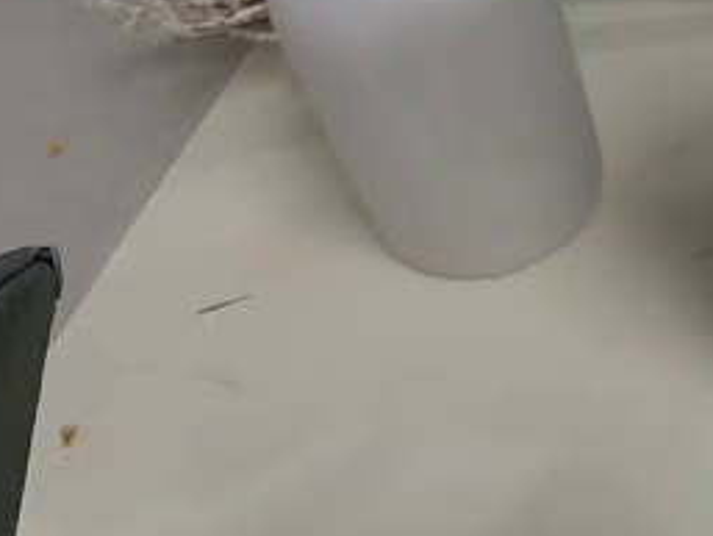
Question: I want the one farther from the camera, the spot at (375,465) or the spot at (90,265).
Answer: The spot at (90,265)

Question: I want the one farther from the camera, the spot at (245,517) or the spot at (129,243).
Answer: The spot at (129,243)

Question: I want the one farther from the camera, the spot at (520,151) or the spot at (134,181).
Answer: The spot at (134,181)

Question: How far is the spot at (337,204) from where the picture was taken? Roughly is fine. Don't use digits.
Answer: Fifteen inches

